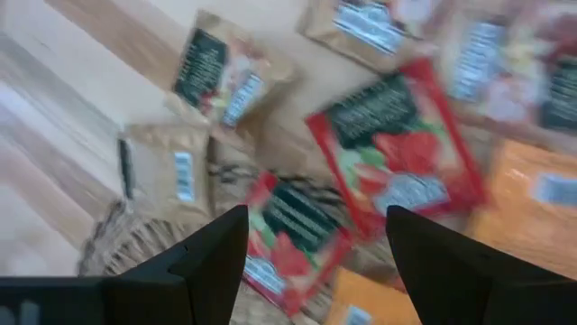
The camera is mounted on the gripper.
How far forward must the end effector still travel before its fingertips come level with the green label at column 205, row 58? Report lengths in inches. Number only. 3.5
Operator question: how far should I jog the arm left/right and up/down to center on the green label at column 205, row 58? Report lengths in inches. left by 2.4 and up by 2.1
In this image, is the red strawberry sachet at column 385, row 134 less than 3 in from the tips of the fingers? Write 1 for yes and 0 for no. 1
